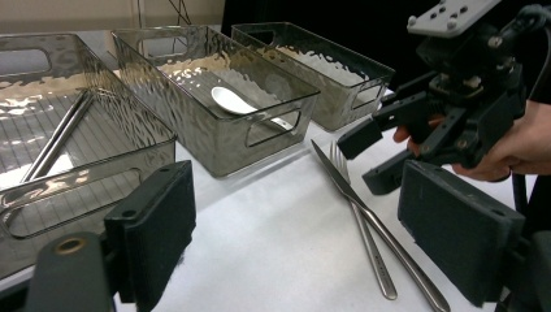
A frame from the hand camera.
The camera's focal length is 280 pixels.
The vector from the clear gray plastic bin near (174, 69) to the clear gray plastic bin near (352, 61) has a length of 320 mm.
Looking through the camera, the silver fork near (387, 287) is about 243 mm away.
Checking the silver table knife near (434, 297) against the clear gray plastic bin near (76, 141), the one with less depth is the silver table knife.
